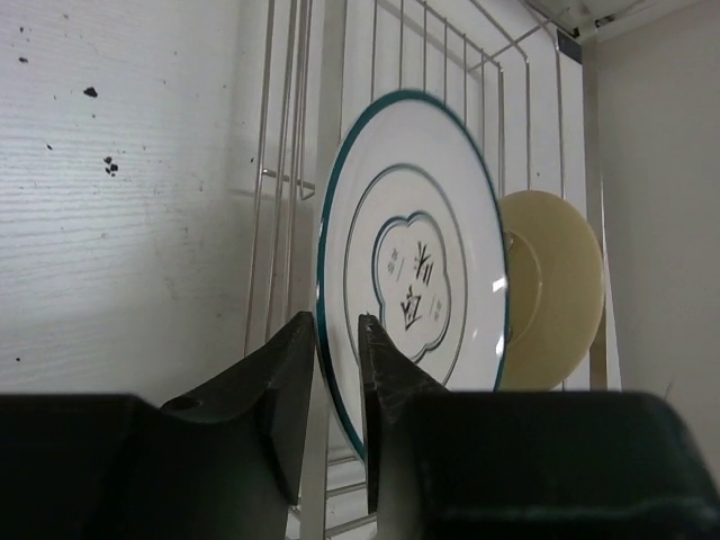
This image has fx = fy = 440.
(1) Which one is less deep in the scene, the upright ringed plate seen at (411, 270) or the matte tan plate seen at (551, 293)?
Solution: The upright ringed plate
